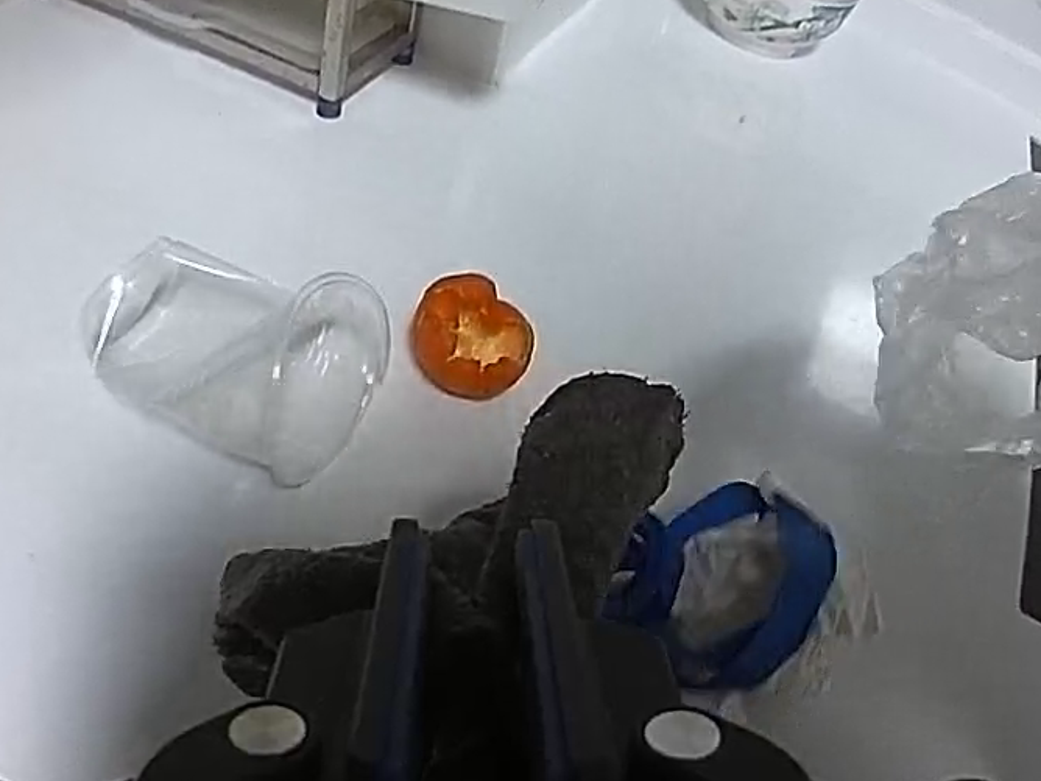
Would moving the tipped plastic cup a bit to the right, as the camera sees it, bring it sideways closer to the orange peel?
yes

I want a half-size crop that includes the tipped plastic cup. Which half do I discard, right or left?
right

